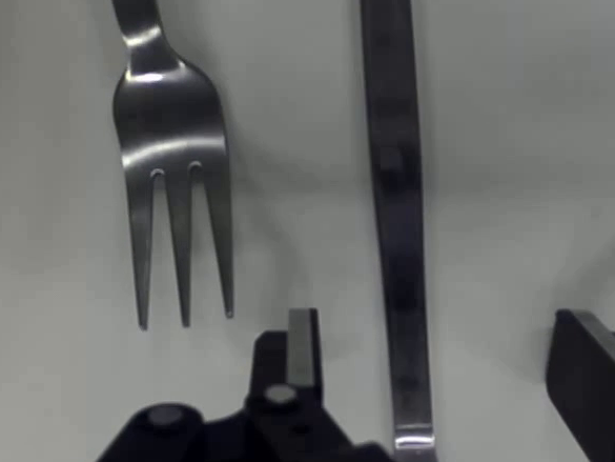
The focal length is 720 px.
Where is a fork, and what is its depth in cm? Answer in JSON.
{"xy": [166, 103], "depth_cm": 16.3}
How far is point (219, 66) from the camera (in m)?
0.17
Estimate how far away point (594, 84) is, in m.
0.16
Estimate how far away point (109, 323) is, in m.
0.17
